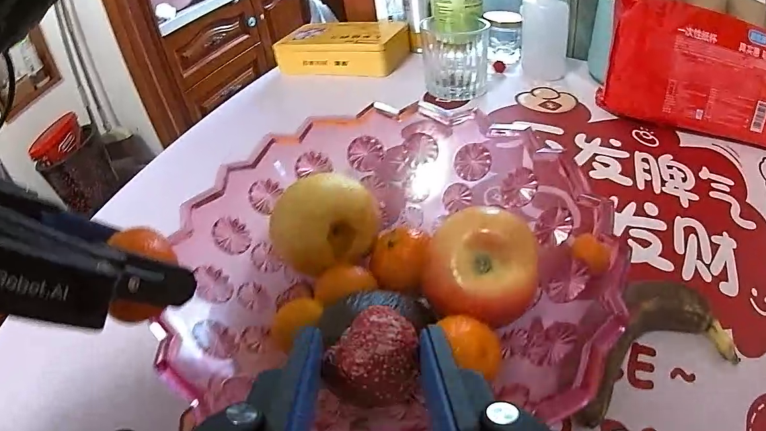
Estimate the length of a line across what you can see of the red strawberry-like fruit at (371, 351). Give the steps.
Real size ≈ 3.3 cm
Edge pixels: (371, 304), (371, 408)
Apparent size = 408 − 304 = 104 px
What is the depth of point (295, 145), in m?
0.313
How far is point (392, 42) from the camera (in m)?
0.511
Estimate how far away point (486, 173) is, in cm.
28.8
